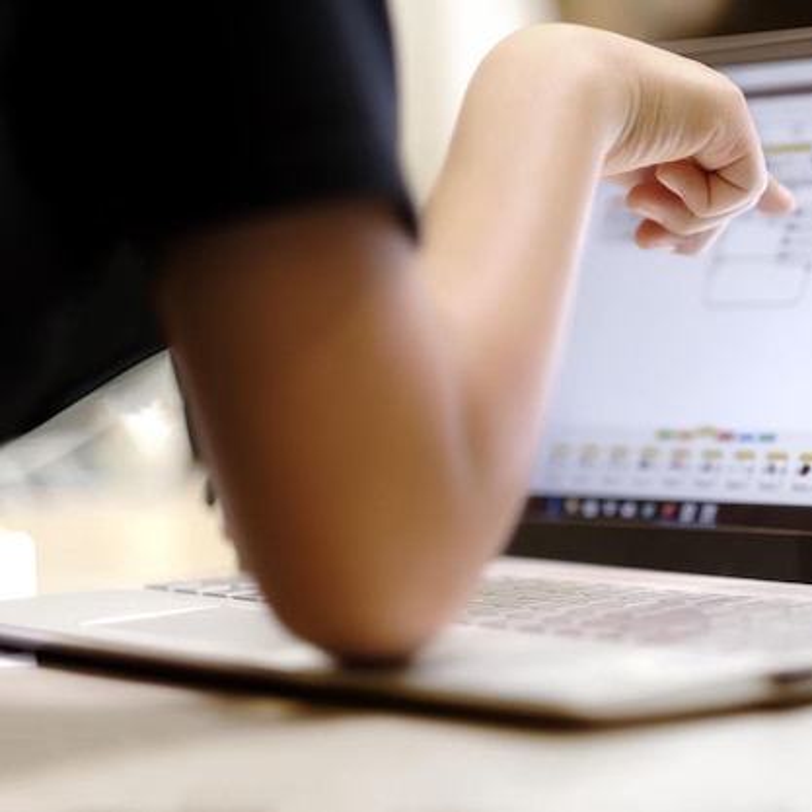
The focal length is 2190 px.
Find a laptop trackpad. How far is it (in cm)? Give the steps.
Location: (203, 629)
Endpoints: (88, 624), (300, 643)
Span in the image = sqrt((300 - 88)^2 + (643 - 624)^2) = 213 px
Physical span ≈ 6.8 cm
Depth = focal length * physical span / span in the image = 2190 * 6.8 / 213 = 69.9 cm
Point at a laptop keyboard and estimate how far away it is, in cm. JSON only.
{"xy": [664, 612], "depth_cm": 68.6}
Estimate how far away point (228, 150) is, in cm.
53.4
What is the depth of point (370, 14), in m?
0.57
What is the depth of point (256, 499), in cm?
56.2
